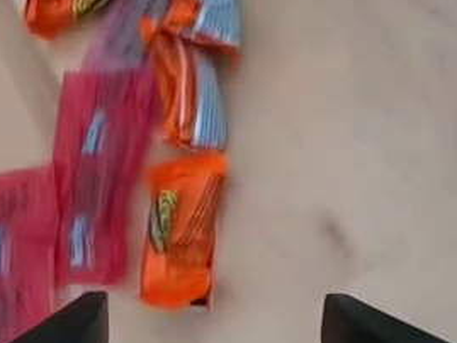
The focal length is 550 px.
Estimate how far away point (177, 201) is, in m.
0.240
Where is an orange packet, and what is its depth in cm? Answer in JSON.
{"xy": [187, 177], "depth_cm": 24.5}
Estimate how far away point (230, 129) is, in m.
0.263
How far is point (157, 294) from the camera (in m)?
0.223
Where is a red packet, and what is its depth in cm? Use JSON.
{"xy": [11, 208], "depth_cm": 28.8}
